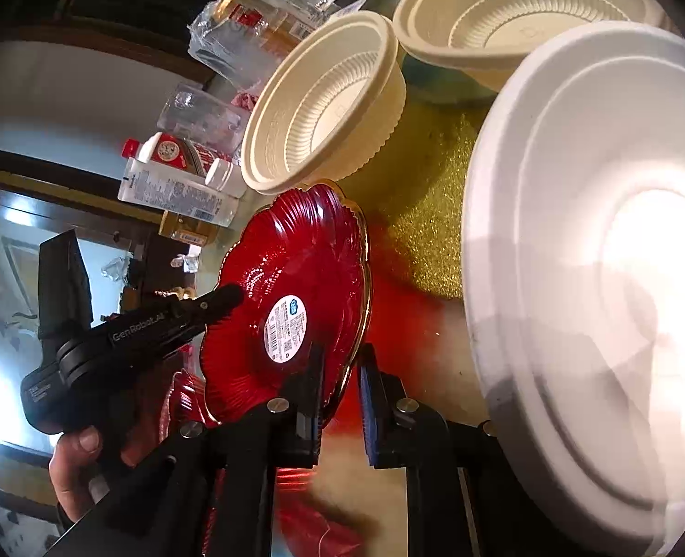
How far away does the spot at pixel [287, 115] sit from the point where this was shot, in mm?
~205 millimeters
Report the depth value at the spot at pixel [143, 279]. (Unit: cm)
~112.0 centimeters
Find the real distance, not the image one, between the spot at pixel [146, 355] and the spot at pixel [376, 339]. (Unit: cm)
~13.2 centimeters
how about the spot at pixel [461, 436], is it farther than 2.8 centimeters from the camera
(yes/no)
Yes
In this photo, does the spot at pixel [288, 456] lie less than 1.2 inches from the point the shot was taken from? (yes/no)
No
